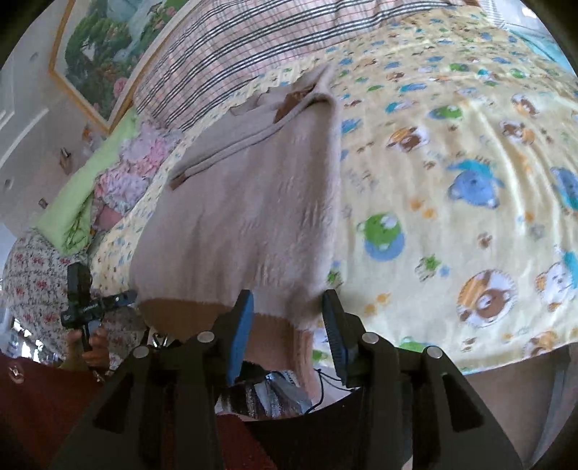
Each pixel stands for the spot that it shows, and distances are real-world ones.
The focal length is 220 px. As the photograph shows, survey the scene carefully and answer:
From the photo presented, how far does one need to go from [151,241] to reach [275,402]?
405 mm

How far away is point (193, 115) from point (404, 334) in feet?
3.137

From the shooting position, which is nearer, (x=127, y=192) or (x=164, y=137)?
(x=127, y=192)

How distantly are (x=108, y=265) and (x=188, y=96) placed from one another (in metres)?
0.667

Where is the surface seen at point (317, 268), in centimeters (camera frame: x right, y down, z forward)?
(1.6, 1.6, 11.8)

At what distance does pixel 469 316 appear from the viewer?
0.067 m

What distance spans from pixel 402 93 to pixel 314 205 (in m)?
0.174

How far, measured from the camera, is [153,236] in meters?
0.370

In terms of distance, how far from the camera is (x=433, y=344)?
0.074 meters

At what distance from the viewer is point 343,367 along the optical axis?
6.9 cm

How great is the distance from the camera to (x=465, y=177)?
0.282 ft

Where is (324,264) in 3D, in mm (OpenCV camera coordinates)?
(20, 14, 117)

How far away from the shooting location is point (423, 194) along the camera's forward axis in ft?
0.328

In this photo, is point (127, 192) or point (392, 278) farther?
point (127, 192)

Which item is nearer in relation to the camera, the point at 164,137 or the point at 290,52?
the point at 290,52

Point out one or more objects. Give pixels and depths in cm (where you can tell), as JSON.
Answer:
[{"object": "framed painting", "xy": [97, 54]}, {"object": "yellow blanket", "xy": [451, 180], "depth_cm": 9.2}]

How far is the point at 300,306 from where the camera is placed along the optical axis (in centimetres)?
11.7

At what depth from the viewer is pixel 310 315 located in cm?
11.3
